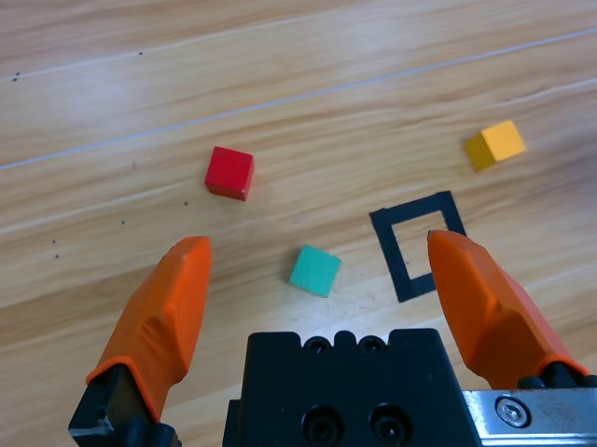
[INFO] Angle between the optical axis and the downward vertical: 12°
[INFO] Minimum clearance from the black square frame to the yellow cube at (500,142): 1.6 in
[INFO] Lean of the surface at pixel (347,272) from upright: 90°
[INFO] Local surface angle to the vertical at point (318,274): 89°
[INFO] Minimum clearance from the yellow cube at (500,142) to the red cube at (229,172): 9.8 in
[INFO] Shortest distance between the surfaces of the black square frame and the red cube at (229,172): 5.4 in
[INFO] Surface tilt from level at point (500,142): 1°
